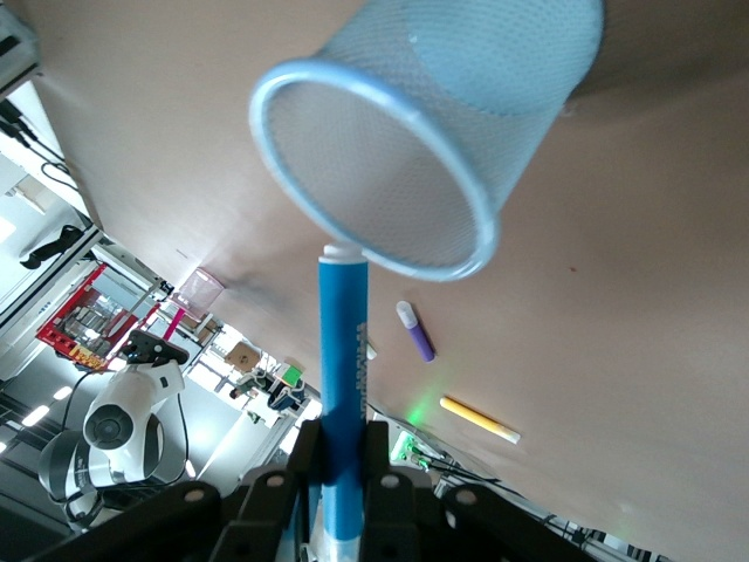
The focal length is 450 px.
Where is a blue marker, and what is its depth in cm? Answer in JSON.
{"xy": [344, 269], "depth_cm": 12.6}
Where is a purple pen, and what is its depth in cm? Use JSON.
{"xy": [404, 309], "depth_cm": 48.9}
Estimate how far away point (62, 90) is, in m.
0.56
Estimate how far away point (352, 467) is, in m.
0.14
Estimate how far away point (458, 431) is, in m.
0.92
